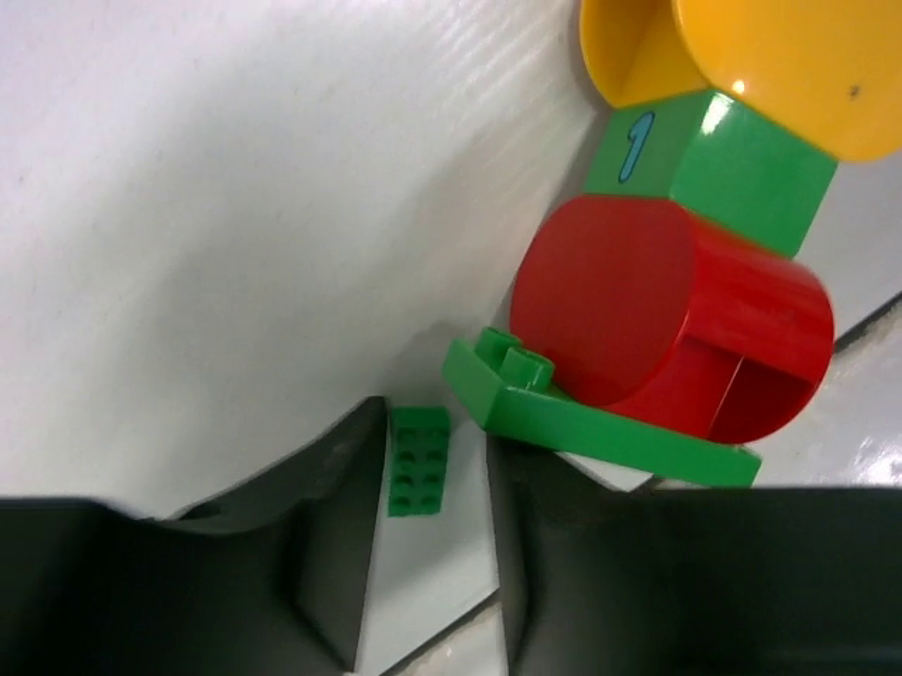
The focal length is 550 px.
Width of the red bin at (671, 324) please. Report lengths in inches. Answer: 1.4 inches
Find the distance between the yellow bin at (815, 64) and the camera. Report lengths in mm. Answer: 92 millimeters
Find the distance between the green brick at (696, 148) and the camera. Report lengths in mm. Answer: 94 millimeters
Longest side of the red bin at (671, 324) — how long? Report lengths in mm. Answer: 67 millimeters
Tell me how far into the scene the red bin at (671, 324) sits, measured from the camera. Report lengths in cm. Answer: 8.4 centimeters
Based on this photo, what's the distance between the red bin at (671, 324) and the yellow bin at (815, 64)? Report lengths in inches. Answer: 2.1 inches
